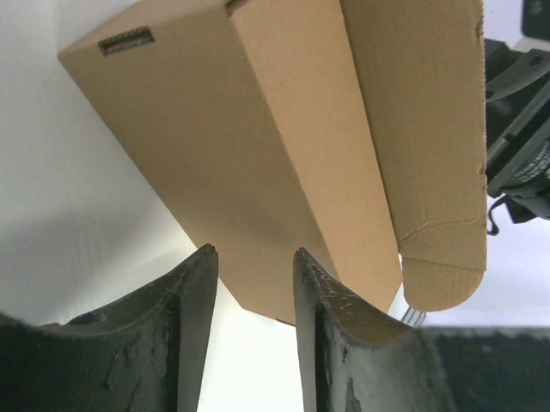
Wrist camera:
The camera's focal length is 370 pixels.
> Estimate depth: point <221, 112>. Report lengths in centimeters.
11.8 cm
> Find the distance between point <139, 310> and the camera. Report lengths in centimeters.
8.1 cm
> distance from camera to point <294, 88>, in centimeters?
11.9 cm
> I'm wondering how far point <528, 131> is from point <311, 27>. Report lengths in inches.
7.1 in
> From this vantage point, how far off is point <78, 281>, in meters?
0.150 m
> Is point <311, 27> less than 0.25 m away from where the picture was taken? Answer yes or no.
Yes
